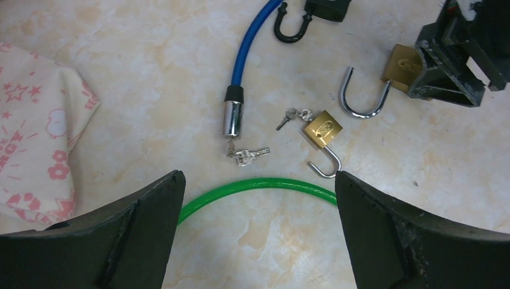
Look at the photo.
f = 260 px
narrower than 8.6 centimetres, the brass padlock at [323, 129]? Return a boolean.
true

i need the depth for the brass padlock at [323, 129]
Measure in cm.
I'd say 30.2 centimetres.

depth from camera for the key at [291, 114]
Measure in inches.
Close to 12.3 inches.

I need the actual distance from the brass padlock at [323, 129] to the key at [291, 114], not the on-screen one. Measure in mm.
Estimated: 42 millimetres.

